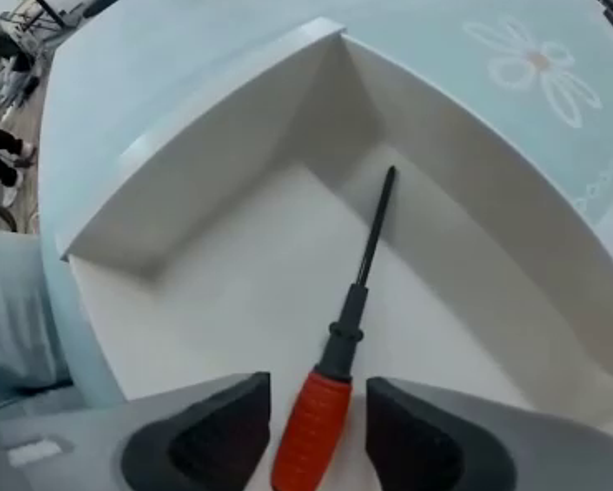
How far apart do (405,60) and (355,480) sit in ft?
0.931

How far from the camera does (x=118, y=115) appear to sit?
0.631ft

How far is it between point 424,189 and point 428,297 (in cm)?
6.0

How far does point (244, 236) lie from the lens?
139 millimetres

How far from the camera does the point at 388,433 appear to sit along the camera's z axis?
0.072 metres

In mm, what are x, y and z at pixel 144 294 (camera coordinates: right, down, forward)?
(-92, 27, 128)

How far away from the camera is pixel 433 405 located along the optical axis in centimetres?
6.3

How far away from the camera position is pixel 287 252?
134 mm

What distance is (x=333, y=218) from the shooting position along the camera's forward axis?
136mm

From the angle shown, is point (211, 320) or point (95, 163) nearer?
point (211, 320)

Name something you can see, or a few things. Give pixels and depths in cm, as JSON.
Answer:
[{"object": "open white box", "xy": [209, 120], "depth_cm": 10.2}, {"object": "screwdriver", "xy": [315, 433], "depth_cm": 8.7}]

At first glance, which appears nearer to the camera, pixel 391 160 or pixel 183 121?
pixel 183 121

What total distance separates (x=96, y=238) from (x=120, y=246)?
1.4cm

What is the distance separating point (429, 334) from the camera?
117mm

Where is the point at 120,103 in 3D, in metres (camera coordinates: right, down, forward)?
(-0.181, -0.139, 0.197)

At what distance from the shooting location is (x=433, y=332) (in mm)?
117

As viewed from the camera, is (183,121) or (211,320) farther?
(211,320)

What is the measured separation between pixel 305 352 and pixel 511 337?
11.4 cm
